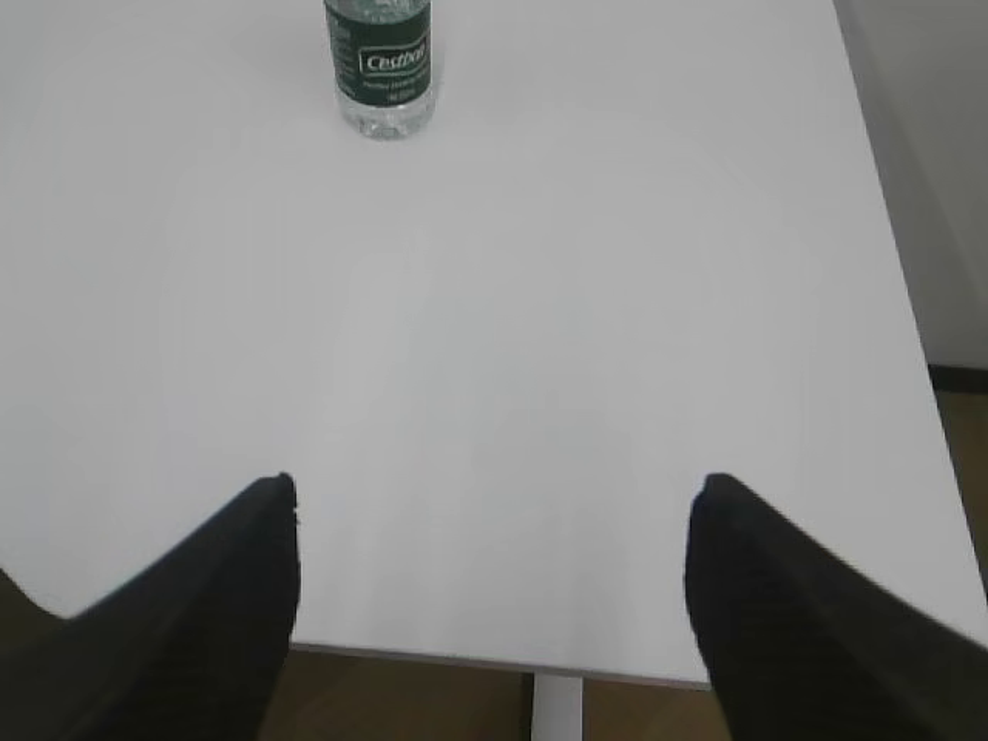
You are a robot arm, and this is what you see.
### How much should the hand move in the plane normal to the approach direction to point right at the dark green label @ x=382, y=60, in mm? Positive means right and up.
-53, 41

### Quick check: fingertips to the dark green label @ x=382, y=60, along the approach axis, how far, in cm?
34.6

